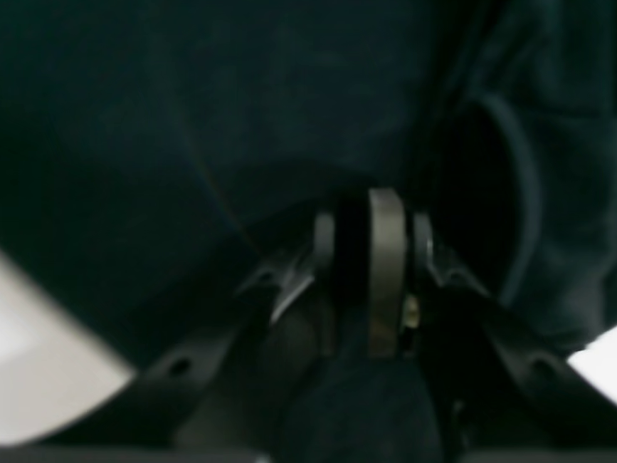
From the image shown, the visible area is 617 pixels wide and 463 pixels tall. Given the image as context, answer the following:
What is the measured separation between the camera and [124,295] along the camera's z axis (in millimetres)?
124

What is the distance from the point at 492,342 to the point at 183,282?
0.310ft

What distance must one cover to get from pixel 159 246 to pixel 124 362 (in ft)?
0.128

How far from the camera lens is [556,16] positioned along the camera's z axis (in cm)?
10.8

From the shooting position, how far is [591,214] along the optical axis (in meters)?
0.118

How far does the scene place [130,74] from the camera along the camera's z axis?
0.110m

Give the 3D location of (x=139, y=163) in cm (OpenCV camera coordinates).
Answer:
(-4.6, -1.9, 11.6)

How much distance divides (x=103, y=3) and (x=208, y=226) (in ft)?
0.202

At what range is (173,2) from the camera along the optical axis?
10.7 cm

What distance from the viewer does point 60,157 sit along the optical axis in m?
0.113

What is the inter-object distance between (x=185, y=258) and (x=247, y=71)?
58 millimetres

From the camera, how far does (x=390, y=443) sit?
145 mm

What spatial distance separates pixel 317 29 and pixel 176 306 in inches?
3.67

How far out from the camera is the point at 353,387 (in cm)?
13.2

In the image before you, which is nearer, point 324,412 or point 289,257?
point 289,257

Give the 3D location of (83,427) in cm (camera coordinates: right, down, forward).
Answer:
(-2.8, 2.5, 5.4)

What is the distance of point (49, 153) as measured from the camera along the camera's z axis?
0.369 feet

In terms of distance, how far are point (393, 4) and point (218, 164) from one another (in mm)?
70

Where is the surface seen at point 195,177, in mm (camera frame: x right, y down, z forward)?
(-32, -16, 119)
